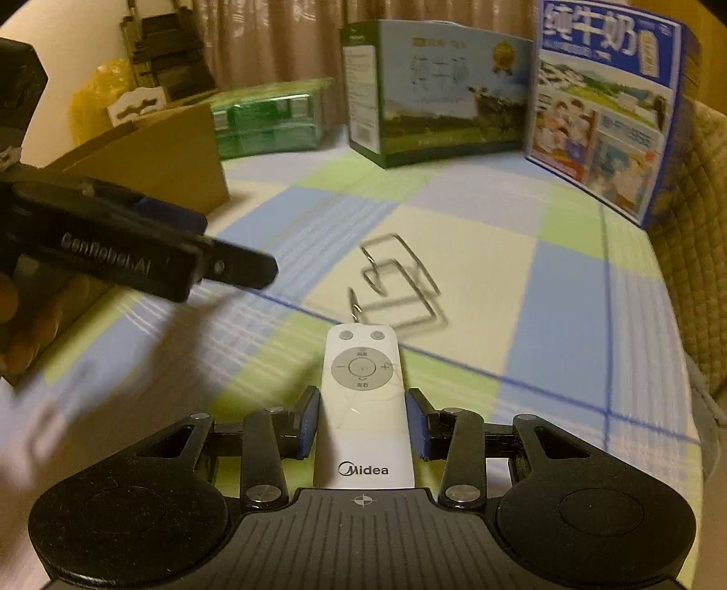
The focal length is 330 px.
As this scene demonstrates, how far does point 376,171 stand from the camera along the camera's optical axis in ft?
1.361

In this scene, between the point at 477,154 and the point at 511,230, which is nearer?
the point at 511,230

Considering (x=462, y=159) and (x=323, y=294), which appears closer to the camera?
(x=323, y=294)

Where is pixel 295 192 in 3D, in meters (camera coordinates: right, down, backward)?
(-0.079, -0.144, -0.380)

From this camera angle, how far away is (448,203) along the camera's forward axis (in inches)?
13.56

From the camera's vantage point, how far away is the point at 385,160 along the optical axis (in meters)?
0.408

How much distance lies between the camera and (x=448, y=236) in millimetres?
297

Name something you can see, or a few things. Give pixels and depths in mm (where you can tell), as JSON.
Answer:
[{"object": "wire metal rack", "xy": [400, 291]}, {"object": "white Midea remote", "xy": [364, 400], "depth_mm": 141}]

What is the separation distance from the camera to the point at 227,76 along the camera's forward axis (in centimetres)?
146.1

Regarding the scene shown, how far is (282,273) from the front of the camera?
0.891 feet

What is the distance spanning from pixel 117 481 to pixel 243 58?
1.961m

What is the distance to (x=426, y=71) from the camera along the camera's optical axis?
339 millimetres

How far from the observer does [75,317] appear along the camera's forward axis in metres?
0.246

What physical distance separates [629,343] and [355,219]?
0.269 metres

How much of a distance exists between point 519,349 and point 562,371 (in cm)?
3.3

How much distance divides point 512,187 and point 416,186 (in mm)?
124

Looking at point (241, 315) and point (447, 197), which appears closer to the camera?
point (241, 315)

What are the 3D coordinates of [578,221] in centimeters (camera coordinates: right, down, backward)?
(24.3, -10.4, -31.8)
